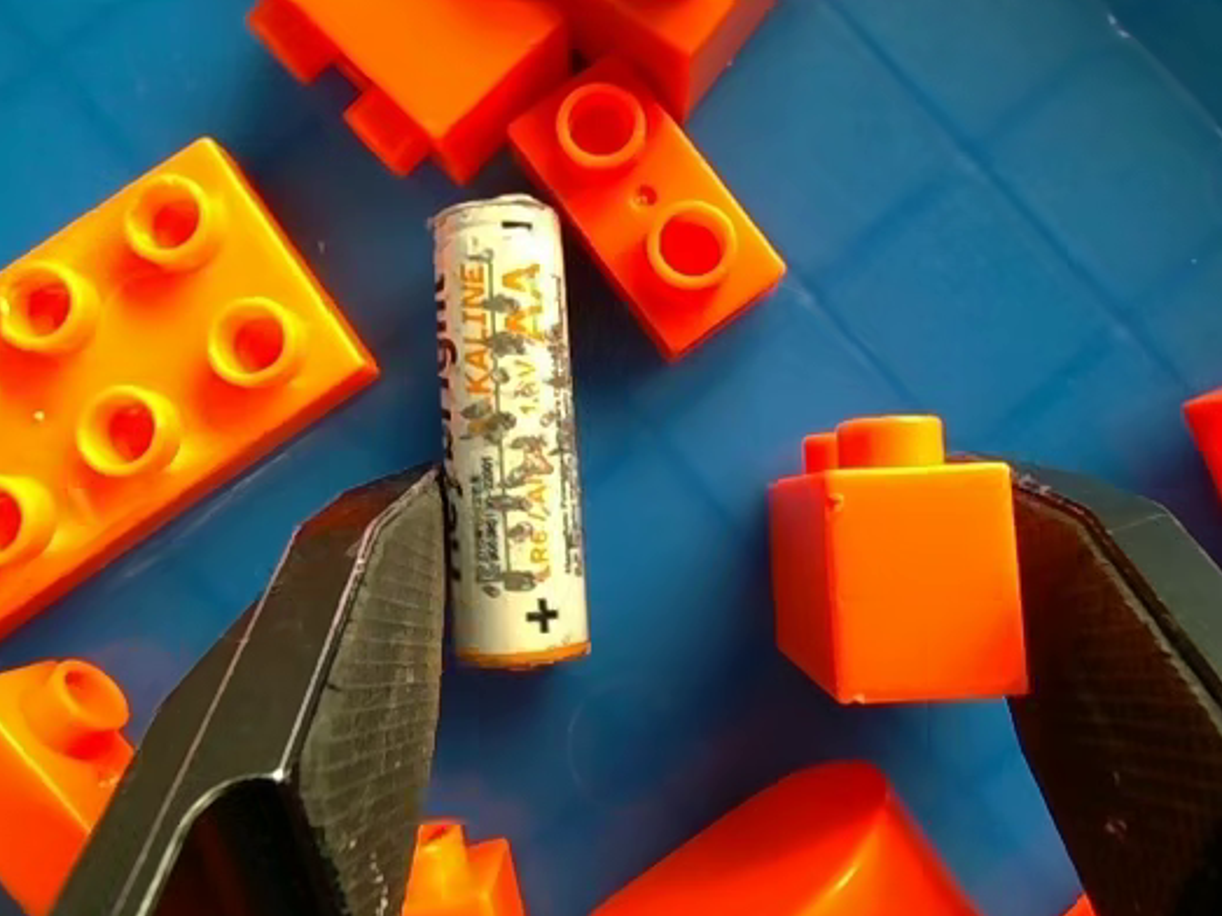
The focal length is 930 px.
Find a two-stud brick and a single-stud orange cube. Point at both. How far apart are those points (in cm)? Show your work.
Two-stud brick: pixel (648, 223), depth ≈ 9.7 cm
Single-stud orange cube: pixel (903, 580), depth ≈ 7.9 cm
Difference across the image ≈ 4.0 cm
Depth difference = 9.7 - 7.9 = 1.8 cm
Total distance = √(difference across the image² + depth difference²) = √(4.0² + 1.8²) = 4.4 cm
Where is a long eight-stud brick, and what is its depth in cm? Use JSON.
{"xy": [80, 405], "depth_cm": 9.5}
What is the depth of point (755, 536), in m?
0.106
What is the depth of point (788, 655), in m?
0.099
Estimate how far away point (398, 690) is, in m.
0.077
